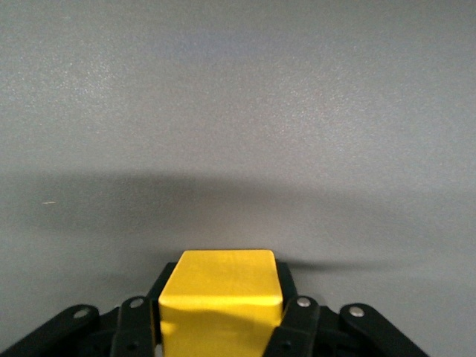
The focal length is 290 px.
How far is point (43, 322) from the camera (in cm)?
15.6
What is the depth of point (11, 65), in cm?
14.1
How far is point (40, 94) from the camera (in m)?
0.14
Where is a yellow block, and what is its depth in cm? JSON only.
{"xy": [220, 299], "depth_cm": 11.1}
